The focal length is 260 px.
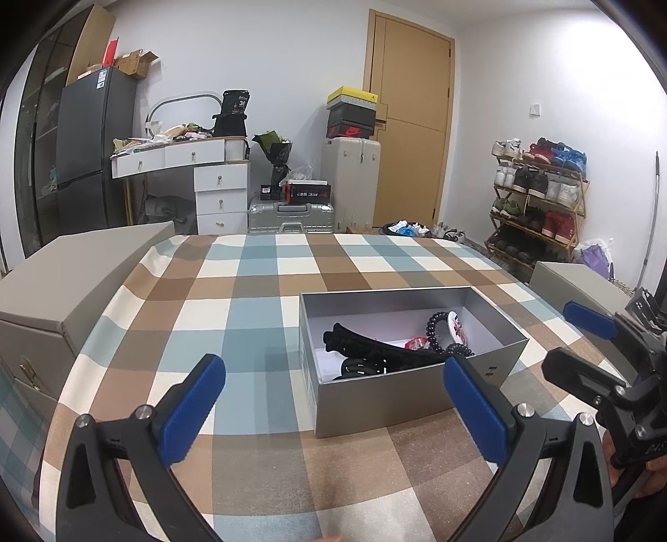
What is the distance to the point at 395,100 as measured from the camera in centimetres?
173.6

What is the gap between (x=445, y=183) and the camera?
7.241ft

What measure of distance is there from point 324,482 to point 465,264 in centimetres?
48.6

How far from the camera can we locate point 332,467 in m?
0.138

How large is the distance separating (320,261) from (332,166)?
52.13 inches

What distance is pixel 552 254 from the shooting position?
116.0 cm

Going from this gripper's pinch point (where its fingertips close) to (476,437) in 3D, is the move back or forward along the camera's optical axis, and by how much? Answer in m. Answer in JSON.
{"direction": "back", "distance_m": 0.060}

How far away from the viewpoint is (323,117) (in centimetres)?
169.0

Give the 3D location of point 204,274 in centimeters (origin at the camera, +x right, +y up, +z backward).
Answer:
(-19.8, 1.7, -35.6)

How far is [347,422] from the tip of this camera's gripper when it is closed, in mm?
61

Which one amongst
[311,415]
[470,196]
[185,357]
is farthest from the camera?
[470,196]

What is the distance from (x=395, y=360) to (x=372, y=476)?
0.272 feet

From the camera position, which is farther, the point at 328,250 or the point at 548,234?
the point at 548,234

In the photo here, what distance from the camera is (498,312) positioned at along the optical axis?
0.679 ft

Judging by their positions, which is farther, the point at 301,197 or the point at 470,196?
the point at 470,196

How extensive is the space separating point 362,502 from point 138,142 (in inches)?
77.89

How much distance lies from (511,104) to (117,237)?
237.5 cm

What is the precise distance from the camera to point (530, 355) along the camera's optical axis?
0.794 ft

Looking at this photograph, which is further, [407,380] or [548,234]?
[548,234]

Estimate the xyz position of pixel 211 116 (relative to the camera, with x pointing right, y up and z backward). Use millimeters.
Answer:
(-891, 1221, -1414)

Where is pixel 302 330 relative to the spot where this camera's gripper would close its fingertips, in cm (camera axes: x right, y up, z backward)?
(-2.4, -0.1, -6.6)

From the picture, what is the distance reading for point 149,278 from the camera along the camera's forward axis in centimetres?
31.2

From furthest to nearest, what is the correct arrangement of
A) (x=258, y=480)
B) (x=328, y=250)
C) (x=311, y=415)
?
(x=328, y=250) → (x=311, y=415) → (x=258, y=480)

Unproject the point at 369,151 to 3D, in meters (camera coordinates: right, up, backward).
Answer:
(0.221, 0.836, -1.446)

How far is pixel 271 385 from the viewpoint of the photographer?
0.198 metres

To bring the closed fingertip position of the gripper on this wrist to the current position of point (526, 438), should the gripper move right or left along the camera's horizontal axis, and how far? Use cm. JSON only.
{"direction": "right", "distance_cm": 5.7}

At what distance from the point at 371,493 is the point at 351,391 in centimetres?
7.5
